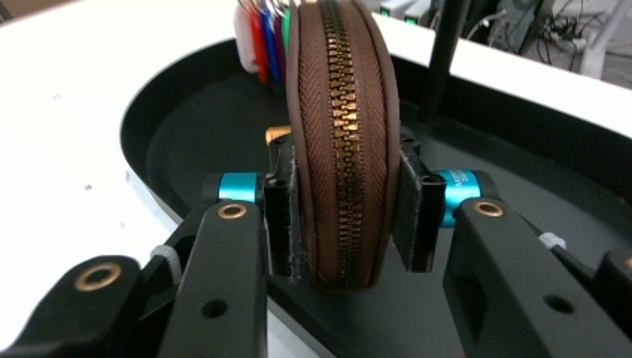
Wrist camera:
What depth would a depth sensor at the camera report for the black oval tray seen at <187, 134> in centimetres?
Maybe 20.8 centimetres.

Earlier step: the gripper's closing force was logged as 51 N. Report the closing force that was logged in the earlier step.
51 N

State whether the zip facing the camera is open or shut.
shut

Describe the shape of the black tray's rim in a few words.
rounded, curved outline

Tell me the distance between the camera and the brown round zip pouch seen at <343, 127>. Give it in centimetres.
The depth is 8.8 centimetres.

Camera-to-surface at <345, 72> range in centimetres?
It's roughly 8.8 centimetres from the lens.

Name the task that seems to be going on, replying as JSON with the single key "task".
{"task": "gripping a brown zip pouch over a black tray"}

